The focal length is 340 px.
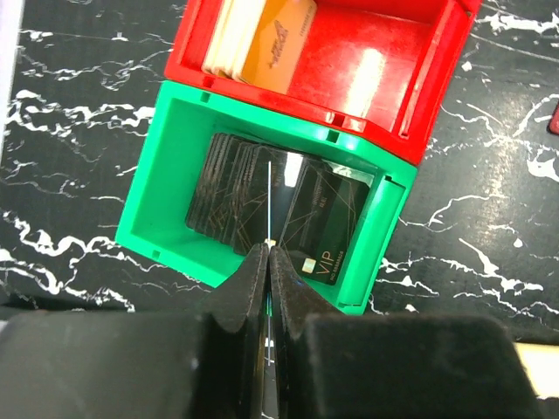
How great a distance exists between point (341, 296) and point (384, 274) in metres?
0.055

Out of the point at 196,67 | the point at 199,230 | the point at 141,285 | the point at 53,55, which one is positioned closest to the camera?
the point at 196,67

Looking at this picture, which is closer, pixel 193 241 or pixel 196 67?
pixel 196 67

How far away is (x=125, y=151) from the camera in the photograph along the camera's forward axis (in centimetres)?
33.2

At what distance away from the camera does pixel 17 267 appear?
370mm

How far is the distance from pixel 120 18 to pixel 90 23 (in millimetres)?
36

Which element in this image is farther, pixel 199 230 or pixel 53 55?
pixel 53 55

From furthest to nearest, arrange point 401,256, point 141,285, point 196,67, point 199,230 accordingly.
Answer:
point 141,285 > point 199,230 > point 401,256 > point 196,67

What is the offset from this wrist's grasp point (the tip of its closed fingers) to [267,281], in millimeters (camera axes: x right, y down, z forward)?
(0, 4, -41)

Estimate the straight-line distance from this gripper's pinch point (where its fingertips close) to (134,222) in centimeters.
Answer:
13.1

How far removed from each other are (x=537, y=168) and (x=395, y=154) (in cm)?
11.4

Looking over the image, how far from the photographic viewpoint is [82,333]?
1.28 inches

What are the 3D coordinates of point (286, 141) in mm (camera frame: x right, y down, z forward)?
(10, -50, 245)

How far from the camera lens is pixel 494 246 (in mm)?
251

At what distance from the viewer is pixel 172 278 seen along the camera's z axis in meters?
0.321

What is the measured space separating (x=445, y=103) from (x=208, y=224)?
210 millimetres

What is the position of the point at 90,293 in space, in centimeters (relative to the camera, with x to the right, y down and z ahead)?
(-18.6, 8.3, 34.5)

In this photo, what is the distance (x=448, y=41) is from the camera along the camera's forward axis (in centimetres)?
22.0

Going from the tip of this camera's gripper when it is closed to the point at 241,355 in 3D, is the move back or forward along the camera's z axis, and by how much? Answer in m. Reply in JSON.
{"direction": "back", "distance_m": 0.100}

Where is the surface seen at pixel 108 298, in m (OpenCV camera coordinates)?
(-0.164, 0.086, 0.340)

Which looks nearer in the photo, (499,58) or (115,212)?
(499,58)

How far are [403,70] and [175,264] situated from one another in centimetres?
22.3

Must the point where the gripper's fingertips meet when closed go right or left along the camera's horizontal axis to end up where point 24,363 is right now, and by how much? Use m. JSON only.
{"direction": "left", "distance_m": 0.021}

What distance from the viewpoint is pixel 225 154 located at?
0.284 metres

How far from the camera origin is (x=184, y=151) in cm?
26.6

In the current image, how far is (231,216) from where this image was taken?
0.925ft

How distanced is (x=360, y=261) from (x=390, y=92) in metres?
0.134
